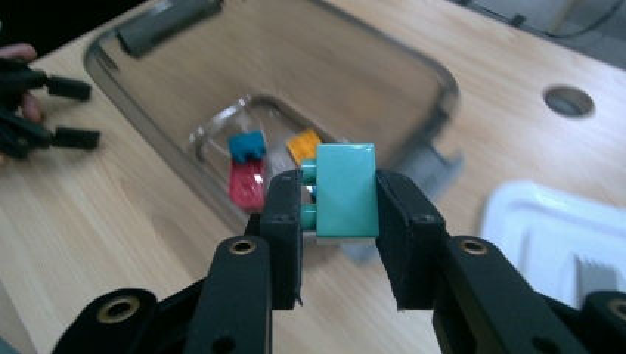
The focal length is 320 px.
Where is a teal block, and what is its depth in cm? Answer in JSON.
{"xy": [346, 223], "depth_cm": 9.2}
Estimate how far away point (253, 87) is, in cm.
37.4
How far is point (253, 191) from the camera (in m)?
0.29
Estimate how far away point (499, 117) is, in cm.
34.1
